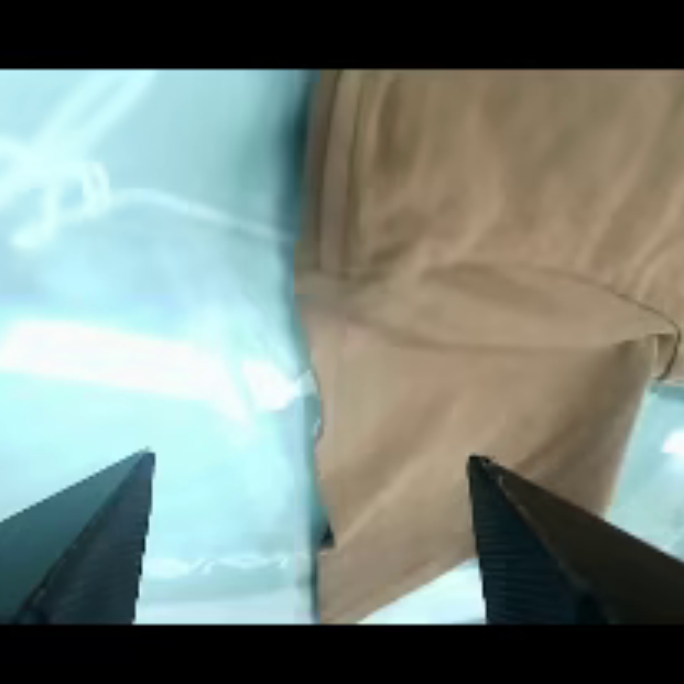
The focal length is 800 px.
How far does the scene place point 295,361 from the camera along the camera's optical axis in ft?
0.78

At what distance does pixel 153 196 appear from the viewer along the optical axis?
17.5 cm

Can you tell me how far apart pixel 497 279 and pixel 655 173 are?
0.07 meters

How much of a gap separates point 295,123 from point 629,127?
0.12 m

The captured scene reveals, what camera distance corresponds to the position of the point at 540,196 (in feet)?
0.81

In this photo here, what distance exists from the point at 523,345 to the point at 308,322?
10.4 centimetres

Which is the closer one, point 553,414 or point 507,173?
point 507,173

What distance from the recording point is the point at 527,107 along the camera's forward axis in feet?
0.71

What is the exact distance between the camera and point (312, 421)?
0.26 metres

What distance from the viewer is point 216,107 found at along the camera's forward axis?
0.17m

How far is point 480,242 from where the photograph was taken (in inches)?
9.51

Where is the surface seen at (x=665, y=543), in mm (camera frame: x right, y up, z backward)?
(253, -158, -623)

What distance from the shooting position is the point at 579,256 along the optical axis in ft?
0.92

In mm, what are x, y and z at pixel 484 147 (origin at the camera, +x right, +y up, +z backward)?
(38, 53, -217)

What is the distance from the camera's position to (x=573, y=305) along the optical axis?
0.30 m

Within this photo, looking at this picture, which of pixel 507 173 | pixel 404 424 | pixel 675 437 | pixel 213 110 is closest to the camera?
pixel 213 110

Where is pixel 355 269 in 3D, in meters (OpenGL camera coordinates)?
(0.004, 0.020, -0.219)

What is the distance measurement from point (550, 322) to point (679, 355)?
4.99 inches

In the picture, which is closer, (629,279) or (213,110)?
(213,110)

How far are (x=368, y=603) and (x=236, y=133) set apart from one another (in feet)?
0.85

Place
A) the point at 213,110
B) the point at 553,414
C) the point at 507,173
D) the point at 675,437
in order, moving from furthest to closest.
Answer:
the point at 675,437 → the point at 553,414 → the point at 507,173 → the point at 213,110

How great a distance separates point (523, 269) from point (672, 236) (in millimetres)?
82

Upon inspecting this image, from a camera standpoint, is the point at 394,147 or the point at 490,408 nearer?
the point at 394,147
